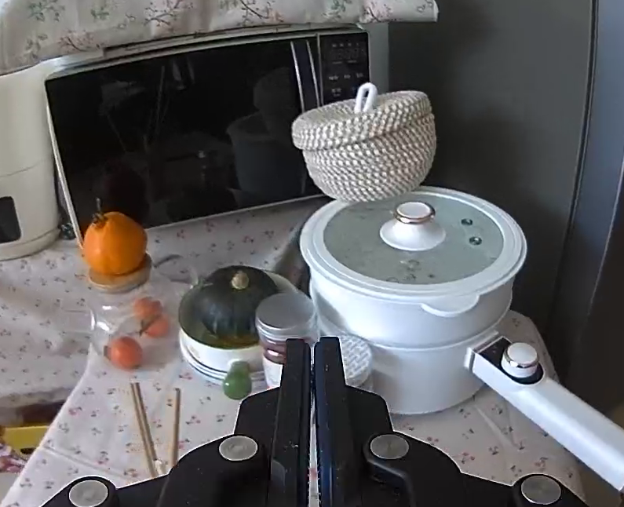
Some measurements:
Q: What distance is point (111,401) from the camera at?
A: 21.3 inches
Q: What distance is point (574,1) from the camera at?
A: 18.1 inches
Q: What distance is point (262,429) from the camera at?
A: 3.5 inches
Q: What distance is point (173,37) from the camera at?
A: 21.3 inches
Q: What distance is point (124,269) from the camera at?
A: 21.4 inches
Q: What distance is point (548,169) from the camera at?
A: 23.5 inches
